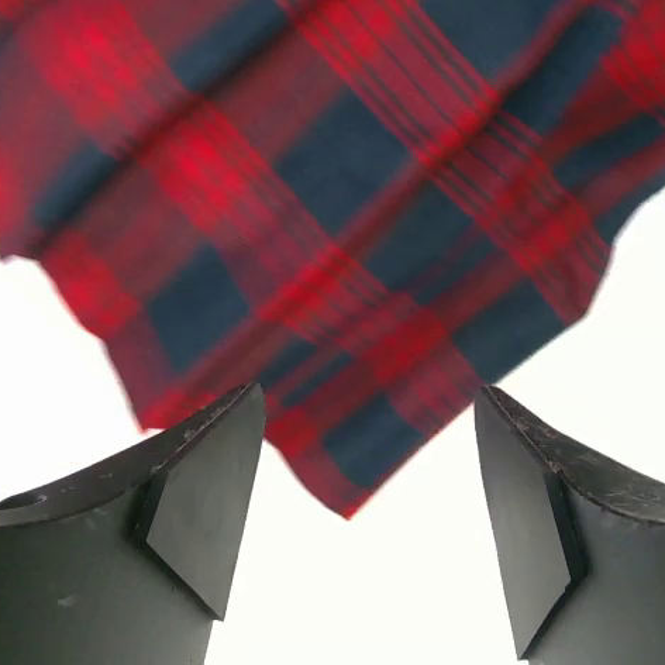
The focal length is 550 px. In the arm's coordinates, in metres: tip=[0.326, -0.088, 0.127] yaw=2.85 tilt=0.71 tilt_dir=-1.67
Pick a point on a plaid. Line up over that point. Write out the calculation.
Plaid: pixel (345, 199)
Where the gripper would land: (413, 325)
Error right in the image: about -0.023 m
Error up in the image: about 0.055 m
Image right, in the arm's axes = (cos(yaw), sin(yaw)) = (cos(2.85), sin(2.85)) = (-0.958, 0.287)
Image up, in the arm's axes = (-sin(yaw), cos(yaw)) = (-0.287, -0.958)
Move = error right * image right + error up * image up = -0.023 * (-0.958, 0.287) + 0.055 * (-0.287, -0.958) = (0.006, -0.059) m
Goal = tip + move = (0.326, -0.088) + (0.006, -0.059) = (0.332, -0.147) m
Length of the move = sqrt(0.006^2 + (-0.059)^2) = 0.059 m
Lined up before the move (within 0.02 m)? 0.059 >= 0.02, so no
